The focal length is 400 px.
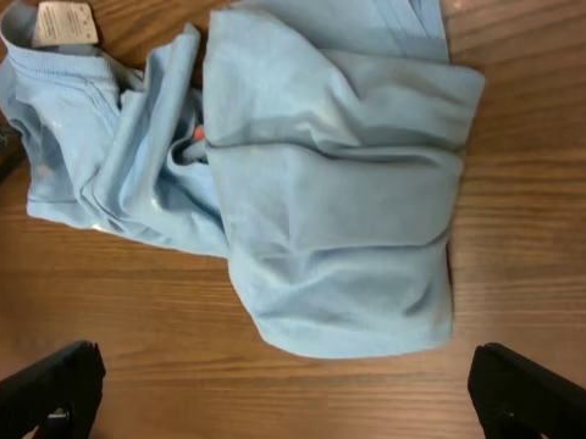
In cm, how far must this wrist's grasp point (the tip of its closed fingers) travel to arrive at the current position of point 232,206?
13.7

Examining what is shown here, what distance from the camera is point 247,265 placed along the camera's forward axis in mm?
232

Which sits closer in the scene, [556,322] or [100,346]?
[556,322]

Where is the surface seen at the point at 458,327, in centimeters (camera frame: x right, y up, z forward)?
(11.3, -7.4, 27.1)

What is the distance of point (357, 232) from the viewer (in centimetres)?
21.0

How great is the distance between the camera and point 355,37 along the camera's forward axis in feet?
0.698

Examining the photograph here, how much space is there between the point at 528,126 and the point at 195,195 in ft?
0.667

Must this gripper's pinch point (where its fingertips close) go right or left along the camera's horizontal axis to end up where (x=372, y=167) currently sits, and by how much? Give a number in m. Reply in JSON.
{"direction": "right", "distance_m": 0.042}

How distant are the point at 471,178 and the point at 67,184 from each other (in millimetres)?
305

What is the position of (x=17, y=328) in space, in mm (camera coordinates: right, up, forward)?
(-341, -135, 480)

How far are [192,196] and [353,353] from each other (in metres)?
0.148

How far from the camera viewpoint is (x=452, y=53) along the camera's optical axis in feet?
0.685

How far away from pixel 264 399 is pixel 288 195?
246mm

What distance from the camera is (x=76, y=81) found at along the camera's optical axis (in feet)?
0.813

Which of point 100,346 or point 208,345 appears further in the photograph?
point 100,346

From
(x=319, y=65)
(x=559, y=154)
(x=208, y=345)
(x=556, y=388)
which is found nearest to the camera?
(x=556, y=388)

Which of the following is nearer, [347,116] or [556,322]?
[347,116]

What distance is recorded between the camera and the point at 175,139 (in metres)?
0.256

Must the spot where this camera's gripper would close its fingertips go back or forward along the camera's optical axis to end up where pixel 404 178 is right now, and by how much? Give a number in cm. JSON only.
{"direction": "forward", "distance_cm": 10.9}

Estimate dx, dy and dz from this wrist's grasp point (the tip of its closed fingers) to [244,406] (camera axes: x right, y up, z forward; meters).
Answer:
(-0.045, -0.149, 0.292)

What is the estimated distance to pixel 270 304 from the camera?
0.240 m

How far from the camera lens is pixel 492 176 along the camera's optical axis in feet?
0.742

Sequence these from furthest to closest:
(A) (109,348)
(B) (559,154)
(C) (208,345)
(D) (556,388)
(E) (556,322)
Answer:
1. (A) (109,348)
2. (C) (208,345)
3. (E) (556,322)
4. (B) (559,154)
5. (D) (556,388)

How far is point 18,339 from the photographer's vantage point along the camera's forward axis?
49.0 centimetres

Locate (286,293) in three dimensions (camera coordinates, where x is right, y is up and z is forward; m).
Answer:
(-0.004, -0.044, 0.234)

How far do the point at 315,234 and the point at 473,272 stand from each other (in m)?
0.113

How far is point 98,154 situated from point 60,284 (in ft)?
0.709
